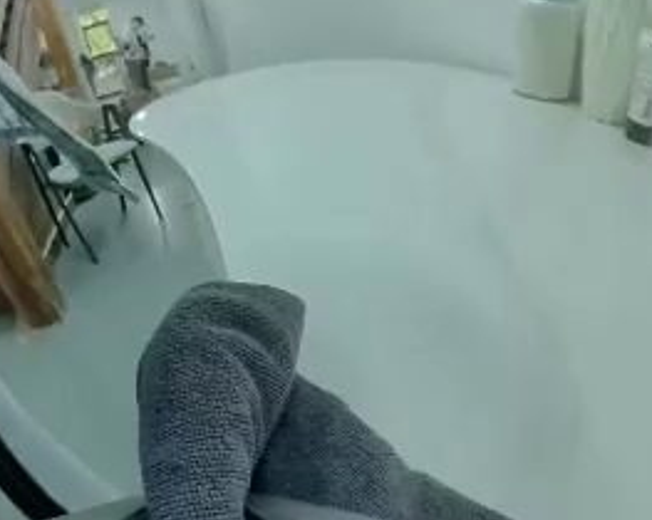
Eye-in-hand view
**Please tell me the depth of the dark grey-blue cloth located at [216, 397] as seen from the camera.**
8.9 centimeters.

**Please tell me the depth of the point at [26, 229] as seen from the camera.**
109.6 centimeters.

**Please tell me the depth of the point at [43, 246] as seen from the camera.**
143.6 centimeters.

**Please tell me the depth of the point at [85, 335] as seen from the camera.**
120.4 centimeters.

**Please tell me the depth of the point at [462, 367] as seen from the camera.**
16.1 centimeters.

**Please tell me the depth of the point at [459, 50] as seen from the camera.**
70.6 centimeters.

